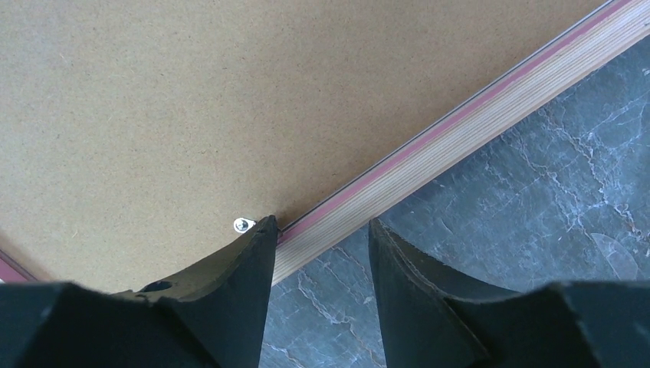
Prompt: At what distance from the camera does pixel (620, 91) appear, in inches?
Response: Estimated at 5.9 inches.

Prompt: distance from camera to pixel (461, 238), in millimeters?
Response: 172 millimeters.

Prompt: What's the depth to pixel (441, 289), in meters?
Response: The depth is 0.070 meters.

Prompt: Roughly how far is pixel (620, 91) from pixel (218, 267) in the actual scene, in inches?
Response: Around 7.3 inches.

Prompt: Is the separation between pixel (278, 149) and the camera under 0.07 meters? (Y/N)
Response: N

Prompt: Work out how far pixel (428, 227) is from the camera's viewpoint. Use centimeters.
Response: Somewhere near 16.9 centimeters.

